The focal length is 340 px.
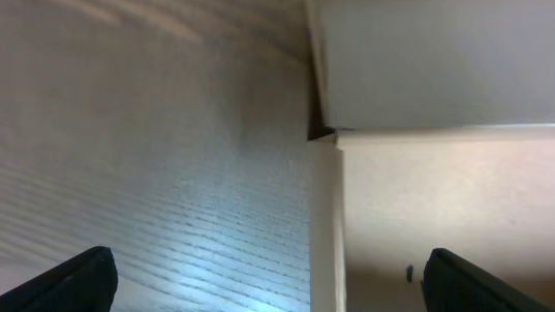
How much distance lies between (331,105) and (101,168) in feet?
0.549

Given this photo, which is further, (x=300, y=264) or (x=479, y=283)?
(x=300, y=264)

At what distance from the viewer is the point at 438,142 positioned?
0.782 feet

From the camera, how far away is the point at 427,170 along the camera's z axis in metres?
0.239

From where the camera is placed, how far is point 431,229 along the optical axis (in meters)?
0.241

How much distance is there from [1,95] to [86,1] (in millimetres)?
90

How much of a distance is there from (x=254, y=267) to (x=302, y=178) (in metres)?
0.071

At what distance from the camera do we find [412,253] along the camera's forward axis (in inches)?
9.50

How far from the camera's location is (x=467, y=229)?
0.241 m

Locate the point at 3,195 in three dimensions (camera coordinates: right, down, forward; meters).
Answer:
(-0.195, 0.028, 0.231)

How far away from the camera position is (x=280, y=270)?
0.239m

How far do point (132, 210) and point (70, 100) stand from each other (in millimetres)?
89

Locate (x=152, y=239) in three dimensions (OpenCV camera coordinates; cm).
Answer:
(-8.9, 5.9, 23.5)

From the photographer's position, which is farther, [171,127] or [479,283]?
[171,127]

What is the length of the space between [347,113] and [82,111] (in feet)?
0.612

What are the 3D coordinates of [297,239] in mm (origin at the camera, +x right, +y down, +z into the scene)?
(13, 58, 238)

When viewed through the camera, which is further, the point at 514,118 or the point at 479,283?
the point at 514,118

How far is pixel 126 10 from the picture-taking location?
0.748ft

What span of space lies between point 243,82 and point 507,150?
19.2 centimetres

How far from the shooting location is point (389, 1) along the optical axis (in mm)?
233

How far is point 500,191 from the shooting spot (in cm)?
24.1
